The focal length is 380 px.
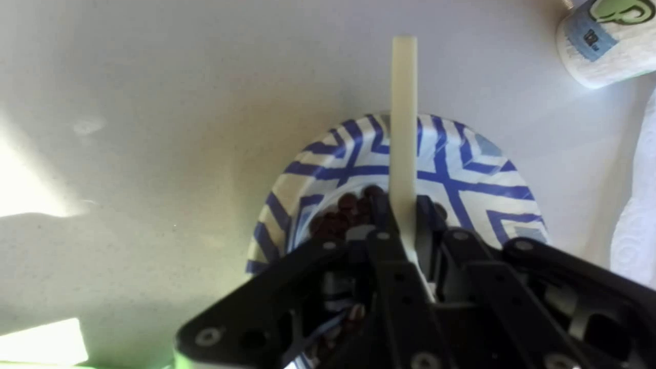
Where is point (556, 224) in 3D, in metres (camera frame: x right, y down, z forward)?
(0.144, 0.025, 0.240)

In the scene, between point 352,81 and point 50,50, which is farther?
point 352,81

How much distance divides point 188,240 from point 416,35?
17.0 cm

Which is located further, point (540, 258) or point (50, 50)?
point (50, 50)

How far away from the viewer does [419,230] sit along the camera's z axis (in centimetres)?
15.5

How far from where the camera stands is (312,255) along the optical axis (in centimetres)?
11.4

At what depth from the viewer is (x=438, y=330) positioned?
7.6 centimetres

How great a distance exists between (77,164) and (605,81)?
0.325 m

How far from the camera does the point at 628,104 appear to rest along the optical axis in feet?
0.974

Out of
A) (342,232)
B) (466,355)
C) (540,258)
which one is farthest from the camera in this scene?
(342,232)

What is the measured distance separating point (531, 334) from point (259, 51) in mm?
160

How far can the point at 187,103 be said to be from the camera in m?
0.163

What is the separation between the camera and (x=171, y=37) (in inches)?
6.51

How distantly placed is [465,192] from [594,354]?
0.389ft

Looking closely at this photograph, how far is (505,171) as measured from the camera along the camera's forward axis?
0.588 feet

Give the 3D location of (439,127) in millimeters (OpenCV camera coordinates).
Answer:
(48, -26, 167)

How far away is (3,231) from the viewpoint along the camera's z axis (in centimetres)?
13.0

